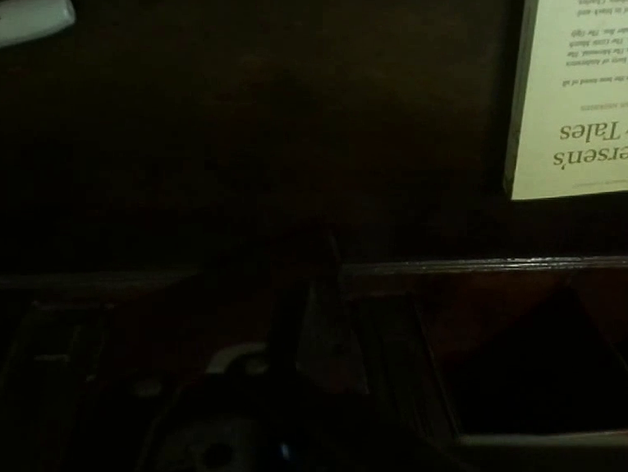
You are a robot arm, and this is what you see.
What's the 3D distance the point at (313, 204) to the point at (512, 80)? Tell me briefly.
Close to 14.0 centimetres.
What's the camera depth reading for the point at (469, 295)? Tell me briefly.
I'd estimate 42.6 centimetres.
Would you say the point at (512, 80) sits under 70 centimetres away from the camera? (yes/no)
Yes
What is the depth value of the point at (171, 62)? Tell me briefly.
It's about 32.2 centimetres away.
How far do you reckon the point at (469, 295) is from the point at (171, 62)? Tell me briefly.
Roughly 25.2 centimetres in a straight line.
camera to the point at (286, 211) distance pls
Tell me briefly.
Maybe 38.1 centimetres.
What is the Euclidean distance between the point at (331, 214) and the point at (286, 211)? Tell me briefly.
roughly 2.9 centimetres
